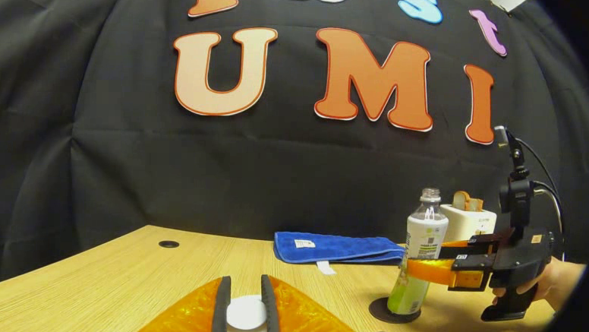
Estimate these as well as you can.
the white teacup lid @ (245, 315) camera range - 10 centimeters
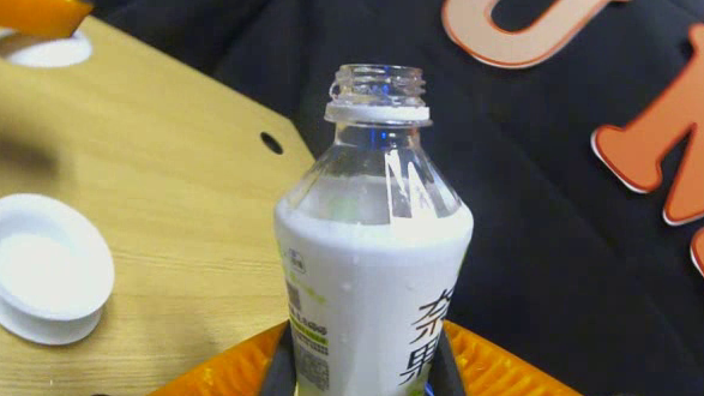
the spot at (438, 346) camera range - 12 centimeters
